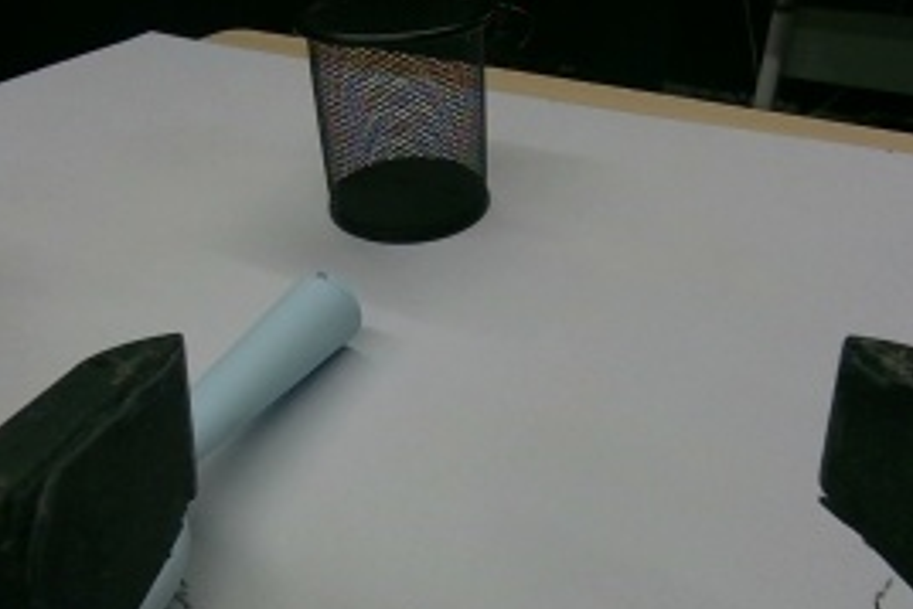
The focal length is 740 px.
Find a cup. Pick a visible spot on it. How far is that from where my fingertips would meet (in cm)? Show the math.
Where the fingertips would meet: at (500, 365), depth ≈ 11.2 cm
Cup: at (420, 117), depth ≈ 32.1 cm
Ahead = object depth - fingertip depth = 32.1 - 11.2 = 20.9 cm
Right of the fingertips ≈ -1.8 cm
Down from the fingertips ≈ -9.5 cm
Distance = sqrt(ahead^2 + right^2 + down^2) = sqrt(20.9^2 + (-1.8)^2 + (-9.5)^2) = 23.0 cm
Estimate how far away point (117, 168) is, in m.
0.438
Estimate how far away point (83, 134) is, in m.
0.480
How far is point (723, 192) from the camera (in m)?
0.382
